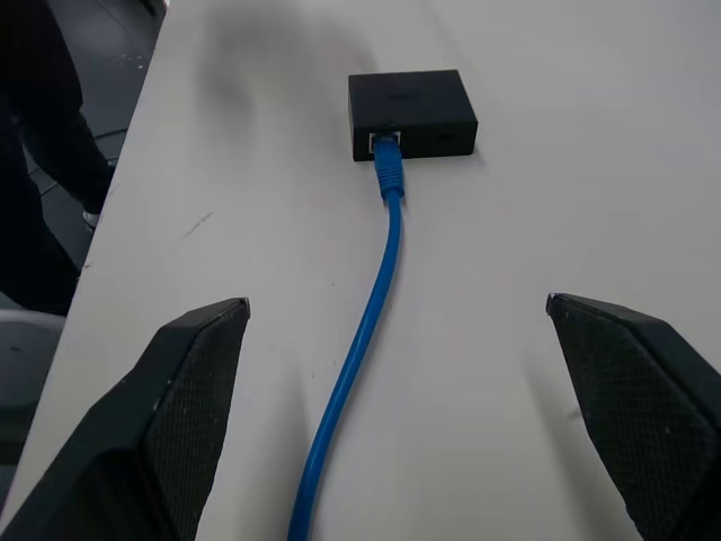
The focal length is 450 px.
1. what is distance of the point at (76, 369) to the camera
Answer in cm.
14.6 cm
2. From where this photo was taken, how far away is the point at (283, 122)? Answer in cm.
22.4 cm
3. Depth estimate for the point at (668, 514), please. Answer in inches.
2.5 in
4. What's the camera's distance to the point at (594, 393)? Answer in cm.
8.5 cm
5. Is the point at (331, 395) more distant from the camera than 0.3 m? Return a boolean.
false
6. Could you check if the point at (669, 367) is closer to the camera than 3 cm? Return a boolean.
false
